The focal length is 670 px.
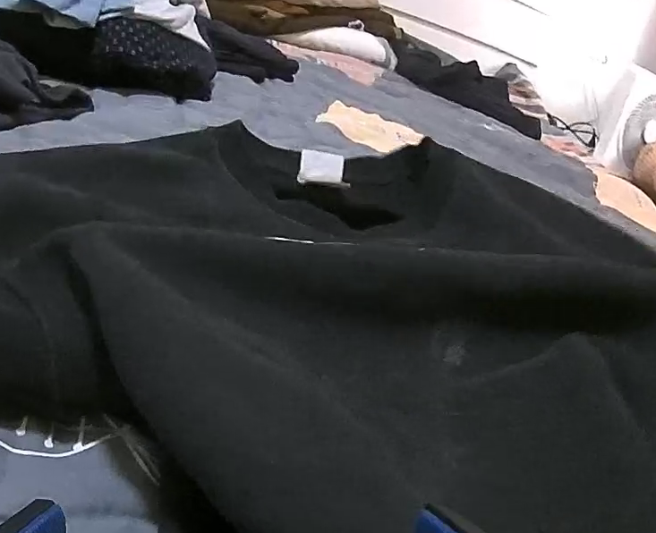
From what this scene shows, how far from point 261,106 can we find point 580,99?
5.022 feet

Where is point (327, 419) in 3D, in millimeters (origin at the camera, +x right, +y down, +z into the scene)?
(0, 54, 232)

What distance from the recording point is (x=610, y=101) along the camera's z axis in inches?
75.51

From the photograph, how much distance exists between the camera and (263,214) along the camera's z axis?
0.475m

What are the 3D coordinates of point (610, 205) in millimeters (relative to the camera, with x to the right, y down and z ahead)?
(506, -119, 1124)

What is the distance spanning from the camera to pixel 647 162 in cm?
178.4

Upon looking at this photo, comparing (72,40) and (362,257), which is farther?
(72,40)

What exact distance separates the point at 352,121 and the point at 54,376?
2.557 feet

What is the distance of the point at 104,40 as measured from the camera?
28.55 inches

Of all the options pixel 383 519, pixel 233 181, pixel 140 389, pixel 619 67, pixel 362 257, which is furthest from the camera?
pixel 619 67

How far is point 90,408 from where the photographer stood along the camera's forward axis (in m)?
0.266

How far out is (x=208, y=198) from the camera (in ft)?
1.559

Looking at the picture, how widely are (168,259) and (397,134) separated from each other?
2.451 feet

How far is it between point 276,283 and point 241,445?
10.5cm

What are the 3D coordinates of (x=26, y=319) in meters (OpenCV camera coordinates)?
(-0.126, 0.021, 0.262)

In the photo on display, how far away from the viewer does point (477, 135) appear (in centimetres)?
119.8

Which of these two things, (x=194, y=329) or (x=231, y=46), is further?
(x=231, y=46)

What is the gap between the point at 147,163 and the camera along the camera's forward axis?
46.9 centimetres

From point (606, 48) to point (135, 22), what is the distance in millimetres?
1773

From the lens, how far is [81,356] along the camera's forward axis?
0.264m

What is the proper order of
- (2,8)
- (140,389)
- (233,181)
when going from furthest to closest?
1. (2,8)
2. (233,181)
3. (140,389)

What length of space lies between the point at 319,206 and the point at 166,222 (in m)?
0.137

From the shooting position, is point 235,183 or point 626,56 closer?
point 235,183
